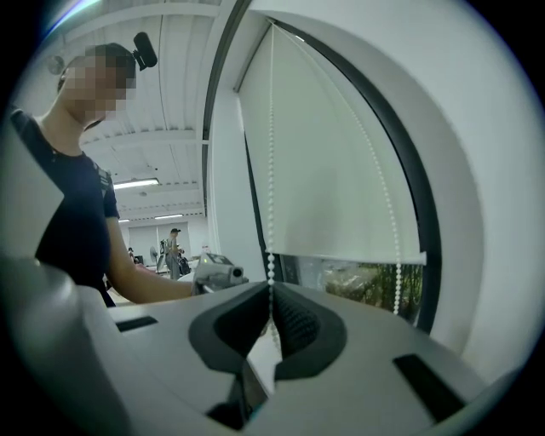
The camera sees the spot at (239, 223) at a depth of 74.0 centimeters.
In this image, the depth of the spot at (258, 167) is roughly 74.1 centimeters.
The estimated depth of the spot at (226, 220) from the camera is 70.7 centimeters.
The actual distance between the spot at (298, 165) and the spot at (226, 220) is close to 48.9 centimeters.
